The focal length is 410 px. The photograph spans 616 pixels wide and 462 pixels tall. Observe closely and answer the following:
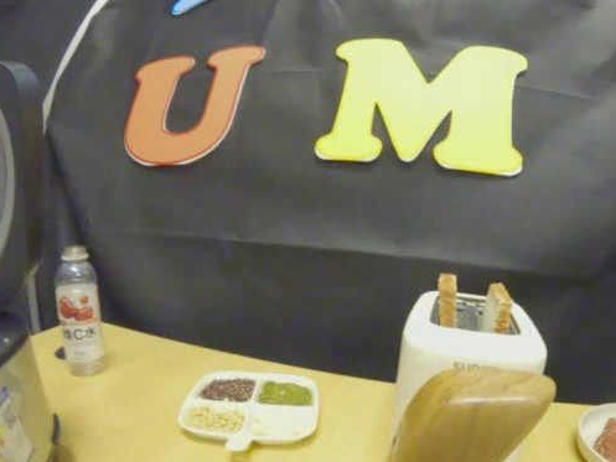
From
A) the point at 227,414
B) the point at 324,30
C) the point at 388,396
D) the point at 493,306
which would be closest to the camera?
the point at 493,306

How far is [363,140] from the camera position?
2.238 feet

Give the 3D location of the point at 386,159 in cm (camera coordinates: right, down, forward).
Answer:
(12.7, -14.2, 66.3)

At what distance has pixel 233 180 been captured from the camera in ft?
2.40

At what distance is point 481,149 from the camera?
621 mm

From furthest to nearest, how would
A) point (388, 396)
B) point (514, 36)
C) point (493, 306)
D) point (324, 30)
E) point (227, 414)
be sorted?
1. point (324, 30)
2. point (514, 36)
3. point (388, 396)
4. point (227, 414)
5. point (493, 306)

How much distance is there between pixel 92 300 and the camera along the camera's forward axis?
48.4 cm

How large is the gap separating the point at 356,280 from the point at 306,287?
0.09 metres

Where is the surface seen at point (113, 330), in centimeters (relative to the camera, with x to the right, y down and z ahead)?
(-39.1, 18.9, 69.1)

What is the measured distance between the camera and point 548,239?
1.835ft

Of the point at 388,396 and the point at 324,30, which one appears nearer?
the point at 388,396

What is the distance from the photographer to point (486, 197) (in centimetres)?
60.3

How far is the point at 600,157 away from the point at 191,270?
2.538 ft

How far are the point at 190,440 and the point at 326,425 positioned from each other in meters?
0.15

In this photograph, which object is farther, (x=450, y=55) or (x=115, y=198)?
(x=115, y=198)

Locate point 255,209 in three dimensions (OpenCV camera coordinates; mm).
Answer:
(-94, -45, 712)

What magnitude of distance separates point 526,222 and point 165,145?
27.53 inches

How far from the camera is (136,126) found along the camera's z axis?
78.9 cm

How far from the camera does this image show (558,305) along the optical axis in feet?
1.77

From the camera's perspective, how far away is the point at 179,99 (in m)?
0.78

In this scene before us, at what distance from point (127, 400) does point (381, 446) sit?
0.32 metres

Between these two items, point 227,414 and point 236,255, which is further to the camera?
point 236,255

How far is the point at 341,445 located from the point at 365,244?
38.2 centimetres
